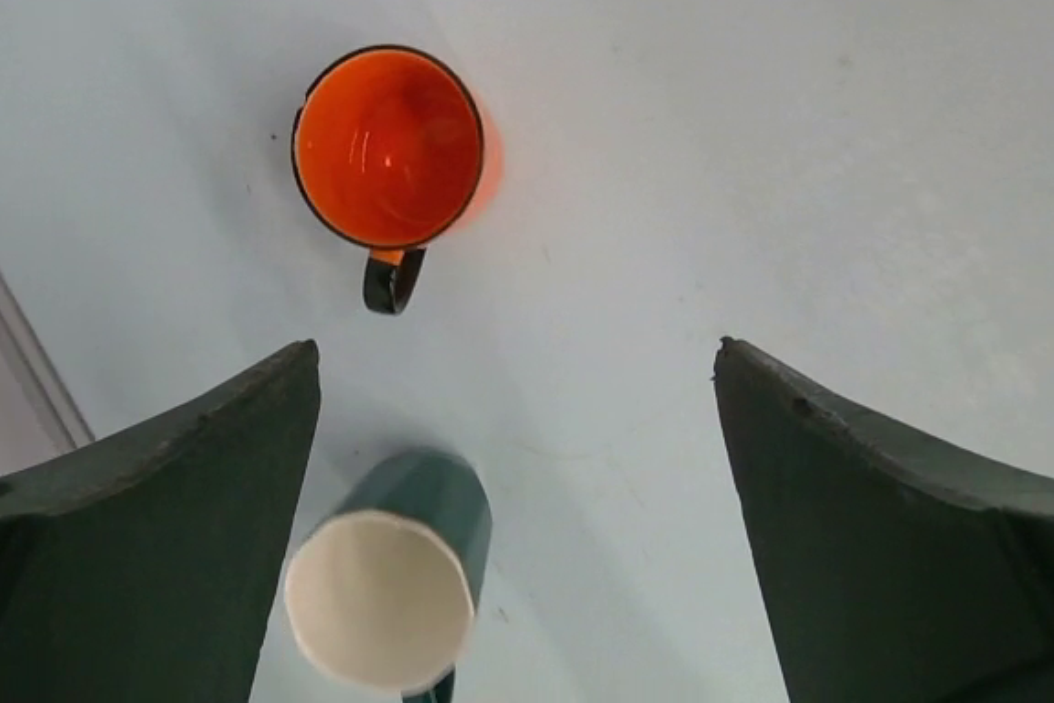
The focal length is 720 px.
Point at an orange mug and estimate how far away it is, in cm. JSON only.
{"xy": [392, 129], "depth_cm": 38.9}
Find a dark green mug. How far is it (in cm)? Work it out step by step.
Position in the image: (383, 584)
Opposite edges: (304, 542), (477, 593)
Apparent size = √((477 − 304)² + (593 − 542)²) = 180 px
Physical size ≈ 7.8 cm
Distance from the camera = focal length × physical size ÷ apparent size = 720 × 7.8 ÷ 180 = 31.2 cm
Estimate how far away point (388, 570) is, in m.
0.318
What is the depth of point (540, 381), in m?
0.401
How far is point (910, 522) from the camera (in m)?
0.074
